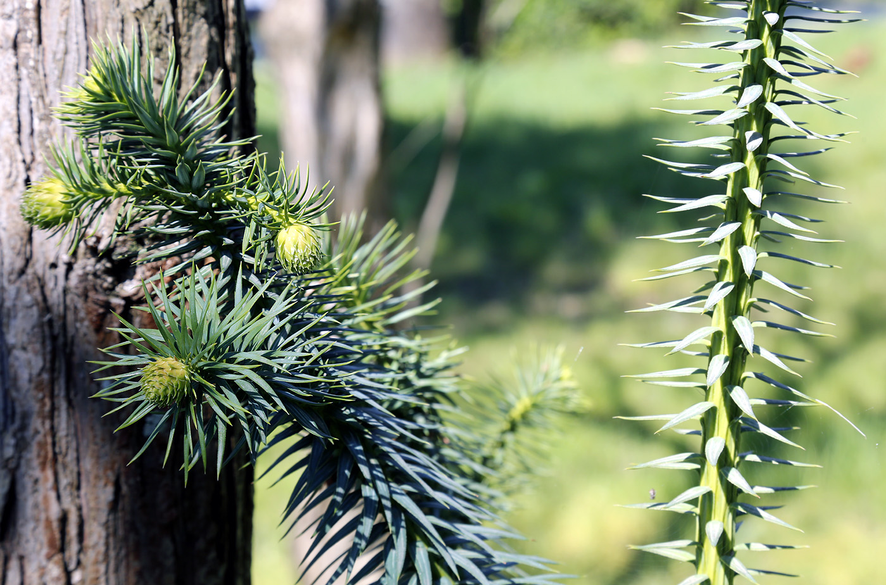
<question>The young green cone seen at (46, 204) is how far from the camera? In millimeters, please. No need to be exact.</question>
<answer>364</answer>
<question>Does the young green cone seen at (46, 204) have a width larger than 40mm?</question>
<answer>no</answer>
